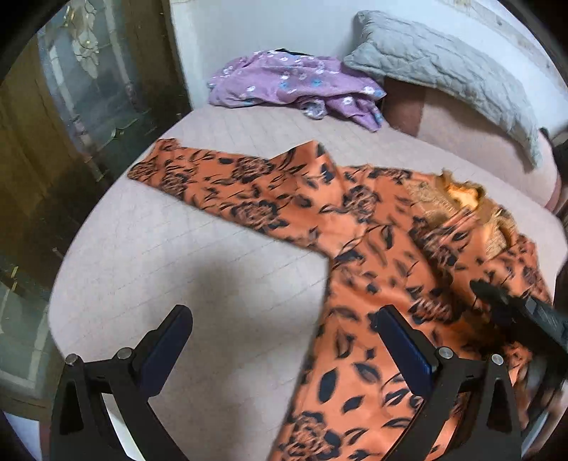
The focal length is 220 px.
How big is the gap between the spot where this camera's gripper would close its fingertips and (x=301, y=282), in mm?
92

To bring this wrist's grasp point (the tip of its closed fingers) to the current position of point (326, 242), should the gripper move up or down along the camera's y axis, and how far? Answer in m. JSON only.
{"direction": "up", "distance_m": 0.036}

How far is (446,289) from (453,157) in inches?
17.11

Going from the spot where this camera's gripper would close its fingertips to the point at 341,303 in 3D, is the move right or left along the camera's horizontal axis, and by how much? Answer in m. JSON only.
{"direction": "right", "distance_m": 0.057}

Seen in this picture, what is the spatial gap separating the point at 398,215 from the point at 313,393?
24.7 centimetres

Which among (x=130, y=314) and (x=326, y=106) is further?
(x=326, y=106)

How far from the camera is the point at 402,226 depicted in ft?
0.865

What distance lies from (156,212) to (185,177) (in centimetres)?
7.3

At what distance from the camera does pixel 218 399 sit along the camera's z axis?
0.154 meters

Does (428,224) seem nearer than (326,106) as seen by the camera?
Yes

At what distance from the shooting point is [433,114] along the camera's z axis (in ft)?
1.283

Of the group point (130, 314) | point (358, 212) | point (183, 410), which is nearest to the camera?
point (183, 410)

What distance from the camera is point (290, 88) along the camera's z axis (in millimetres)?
417

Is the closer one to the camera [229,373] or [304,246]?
[229,373]

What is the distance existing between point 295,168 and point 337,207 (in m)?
0.082

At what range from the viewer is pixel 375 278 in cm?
21.7

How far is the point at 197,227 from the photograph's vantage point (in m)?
0.264

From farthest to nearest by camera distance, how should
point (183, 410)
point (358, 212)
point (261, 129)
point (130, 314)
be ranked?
1. point (261, 129)
2. point (358, 212)
3. point (130, 314)
4. point (183, 410)

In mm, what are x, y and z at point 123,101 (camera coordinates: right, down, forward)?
(-586, -518, 504)

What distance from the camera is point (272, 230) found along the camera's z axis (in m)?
0.250

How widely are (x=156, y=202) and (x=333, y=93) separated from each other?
0.403 metres

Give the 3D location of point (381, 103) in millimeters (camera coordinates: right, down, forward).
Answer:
(275, -393, 472)

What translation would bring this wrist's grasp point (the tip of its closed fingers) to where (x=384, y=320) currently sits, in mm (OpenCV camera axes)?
(51, 4, -34)

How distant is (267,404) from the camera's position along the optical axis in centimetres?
15.3

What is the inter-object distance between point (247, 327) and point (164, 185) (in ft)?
0.848

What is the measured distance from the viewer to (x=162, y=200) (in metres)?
0.297

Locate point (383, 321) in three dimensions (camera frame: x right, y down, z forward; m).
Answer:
(0.051, 0.040, 0.098)
